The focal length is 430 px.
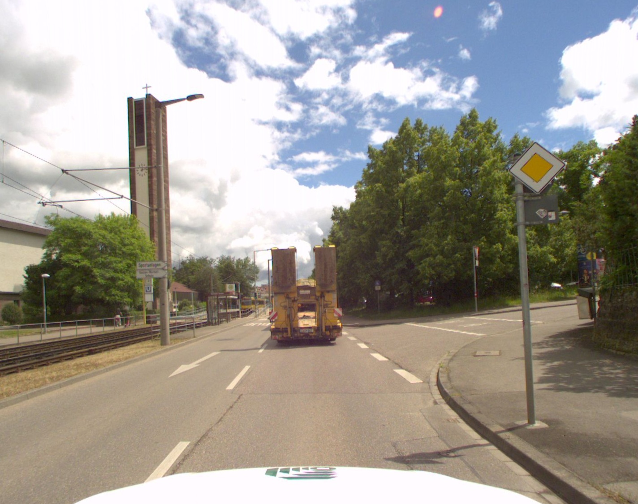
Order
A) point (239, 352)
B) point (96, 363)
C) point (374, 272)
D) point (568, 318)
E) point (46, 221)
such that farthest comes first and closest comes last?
1. point (46, 221)
2. point (374, 272)
3. point (568, 318)
4. point (239, 352)
5. point (96, 363)

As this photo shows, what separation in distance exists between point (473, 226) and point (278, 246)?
17.8 meters

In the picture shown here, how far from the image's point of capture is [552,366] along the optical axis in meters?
8.09

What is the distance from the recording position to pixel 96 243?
127 ft

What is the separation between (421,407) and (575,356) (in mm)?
4516

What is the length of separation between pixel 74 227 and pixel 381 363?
38502mm

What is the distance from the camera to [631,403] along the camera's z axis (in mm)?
5352

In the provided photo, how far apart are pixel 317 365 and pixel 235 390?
3060mm

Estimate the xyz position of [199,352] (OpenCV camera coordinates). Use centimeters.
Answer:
(-391, 324, 1366)

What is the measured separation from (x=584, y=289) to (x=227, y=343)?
12.2 meters

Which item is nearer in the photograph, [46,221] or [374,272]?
[374,272]

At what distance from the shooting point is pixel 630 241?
29.1 ft

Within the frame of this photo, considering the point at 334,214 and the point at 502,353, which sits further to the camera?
the point at 334,214

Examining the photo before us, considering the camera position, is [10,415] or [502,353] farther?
[502,353]

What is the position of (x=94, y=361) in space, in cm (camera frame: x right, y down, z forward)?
(-661, 316, 1212)

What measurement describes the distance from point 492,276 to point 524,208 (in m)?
4.51

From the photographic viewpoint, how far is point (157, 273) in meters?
16.8

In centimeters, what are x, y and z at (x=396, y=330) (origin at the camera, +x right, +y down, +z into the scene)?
(347, 356, 1969)

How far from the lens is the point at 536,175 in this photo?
5047 millimetres

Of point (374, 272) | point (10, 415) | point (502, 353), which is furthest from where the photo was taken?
point (374, 272)

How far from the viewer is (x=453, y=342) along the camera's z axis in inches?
515

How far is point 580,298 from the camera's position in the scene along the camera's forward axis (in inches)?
493

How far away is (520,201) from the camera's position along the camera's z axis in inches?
1121
